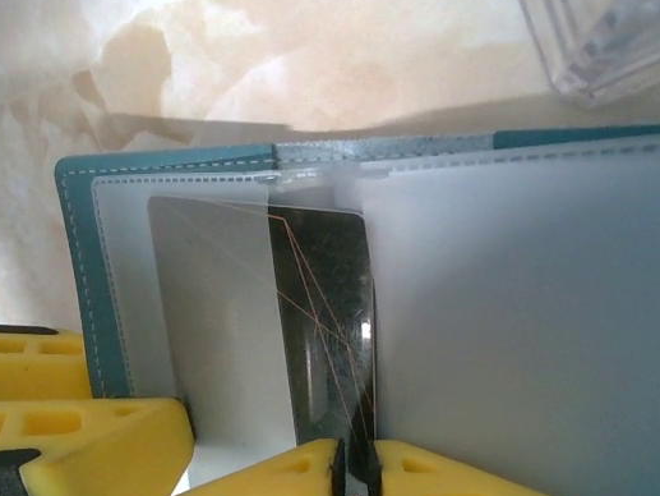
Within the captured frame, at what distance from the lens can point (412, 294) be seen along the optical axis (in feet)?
0.26

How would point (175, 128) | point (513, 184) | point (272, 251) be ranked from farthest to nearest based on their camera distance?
1. point (175, 128)
2. point (272, 251)
3. point (513, 184)

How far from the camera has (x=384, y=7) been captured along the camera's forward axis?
0.08 metres

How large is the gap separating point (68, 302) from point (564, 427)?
15.1cm

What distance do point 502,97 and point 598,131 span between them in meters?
0.01

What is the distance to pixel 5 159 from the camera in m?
0.17

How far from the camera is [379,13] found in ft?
0.27

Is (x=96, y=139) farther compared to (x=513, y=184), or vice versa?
(x=96, y=139)

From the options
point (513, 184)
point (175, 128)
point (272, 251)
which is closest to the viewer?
point (513, 184)

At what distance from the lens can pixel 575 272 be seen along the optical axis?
6.6 cm

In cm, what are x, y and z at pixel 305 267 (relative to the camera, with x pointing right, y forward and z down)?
(-0.4, 9.1, 0.4)

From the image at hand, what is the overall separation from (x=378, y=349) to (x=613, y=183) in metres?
0.04

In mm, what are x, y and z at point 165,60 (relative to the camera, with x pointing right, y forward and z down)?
(-36, 115, -41)

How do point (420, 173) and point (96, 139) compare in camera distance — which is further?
point (96, 139)

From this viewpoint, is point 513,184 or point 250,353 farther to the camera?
point 250,353

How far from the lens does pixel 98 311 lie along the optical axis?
0.12 metres

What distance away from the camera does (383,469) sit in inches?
2.94

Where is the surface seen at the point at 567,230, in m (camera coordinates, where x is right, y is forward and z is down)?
(0.032, 0.066, -0.002)

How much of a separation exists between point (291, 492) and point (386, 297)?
0.03 meters

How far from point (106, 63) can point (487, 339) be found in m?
0.11

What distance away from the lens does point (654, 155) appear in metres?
0.06

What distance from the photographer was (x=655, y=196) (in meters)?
0.06

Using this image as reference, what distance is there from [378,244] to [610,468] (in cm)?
4.7
